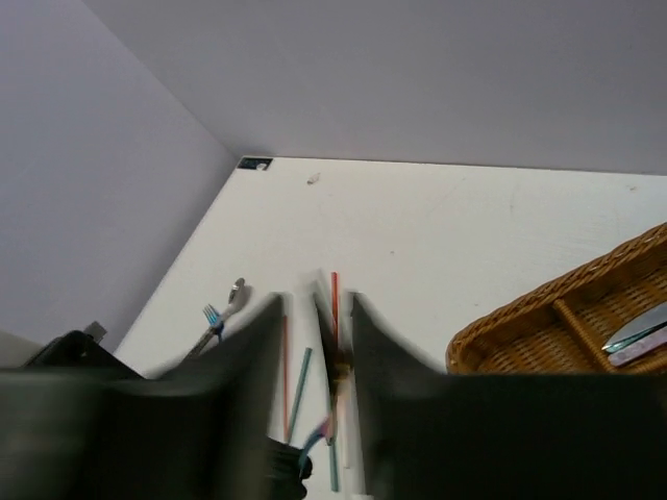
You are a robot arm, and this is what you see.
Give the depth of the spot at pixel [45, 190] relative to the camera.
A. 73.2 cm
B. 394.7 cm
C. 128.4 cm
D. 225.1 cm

A

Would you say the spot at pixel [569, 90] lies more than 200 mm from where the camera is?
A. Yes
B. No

A

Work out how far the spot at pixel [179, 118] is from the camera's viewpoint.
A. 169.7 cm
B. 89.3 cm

B

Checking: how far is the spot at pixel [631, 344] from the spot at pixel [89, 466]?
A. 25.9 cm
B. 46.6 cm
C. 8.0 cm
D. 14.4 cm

B

